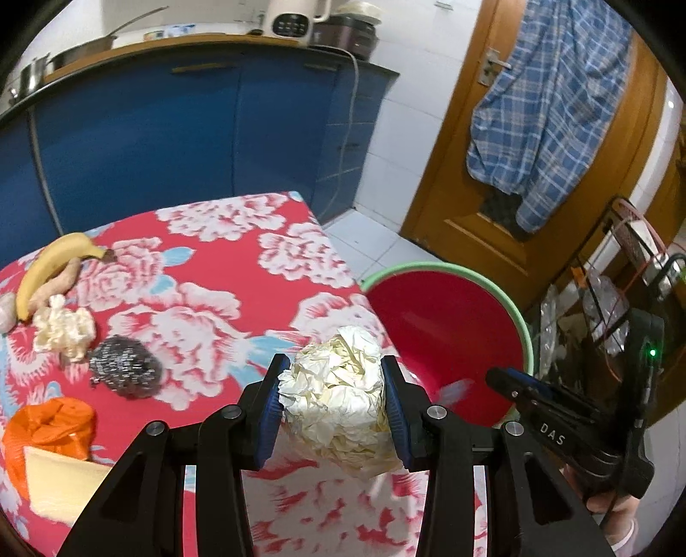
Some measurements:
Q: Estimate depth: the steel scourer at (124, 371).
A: Approx. 12.8 cm.
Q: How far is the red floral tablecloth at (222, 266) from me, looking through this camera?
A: Approx. 25.1 cm.
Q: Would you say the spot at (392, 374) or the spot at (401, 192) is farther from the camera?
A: The spot at (401, 192).
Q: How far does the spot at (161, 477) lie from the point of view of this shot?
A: Approx. 4.4 cm.
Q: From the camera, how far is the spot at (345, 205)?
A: Approx. 130.6 cm.
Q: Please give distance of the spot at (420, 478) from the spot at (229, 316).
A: Approx. 20.3 cm.
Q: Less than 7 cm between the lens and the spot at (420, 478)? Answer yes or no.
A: No.
